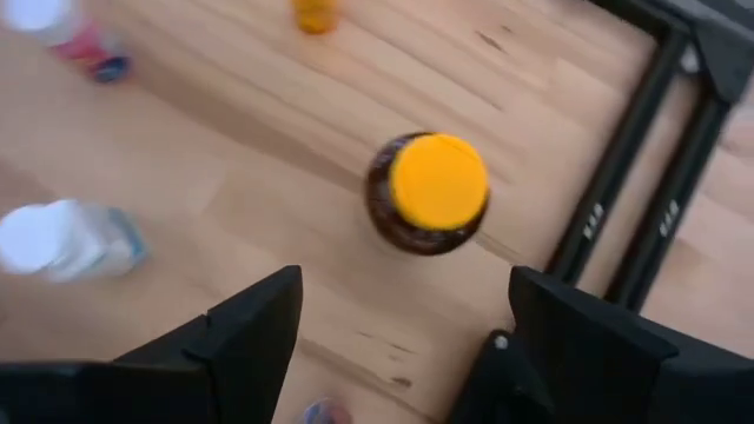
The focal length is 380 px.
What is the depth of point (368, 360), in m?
0.303
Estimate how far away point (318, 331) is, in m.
0.304
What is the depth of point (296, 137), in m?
0.322
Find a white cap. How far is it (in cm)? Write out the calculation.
Position in the image: (32, 227)
Edges: (34, 205), (34, 272)
Apparent size = 272 - 205 = 67 px
Actual size ≈ 4.0 cm
Depth = focal length × actual size / apparent size = 380 × 4.0 / 67 = 22.7 cm
